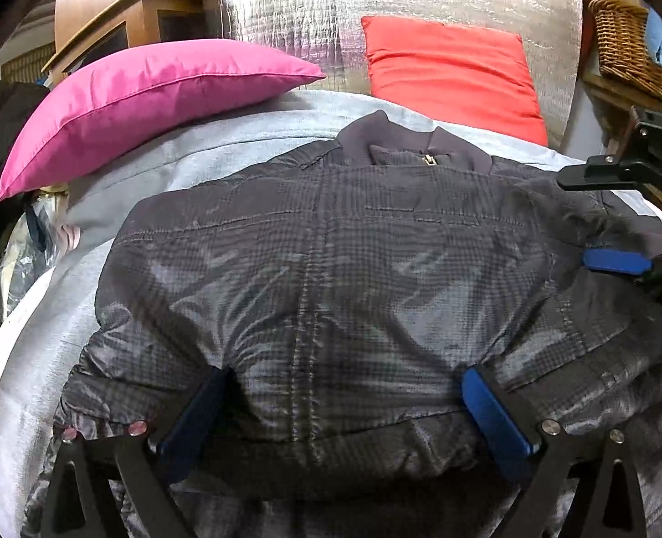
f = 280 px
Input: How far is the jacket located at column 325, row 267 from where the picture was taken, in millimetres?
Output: 123 millimetres
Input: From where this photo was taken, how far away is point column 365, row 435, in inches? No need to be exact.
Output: 3 inches
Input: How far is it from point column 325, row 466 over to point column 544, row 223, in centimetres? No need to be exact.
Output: 18 centimetres
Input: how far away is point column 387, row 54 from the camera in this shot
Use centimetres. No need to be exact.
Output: 47 centimetres
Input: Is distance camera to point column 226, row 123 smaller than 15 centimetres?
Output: Nope
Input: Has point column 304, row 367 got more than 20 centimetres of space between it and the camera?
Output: Nope
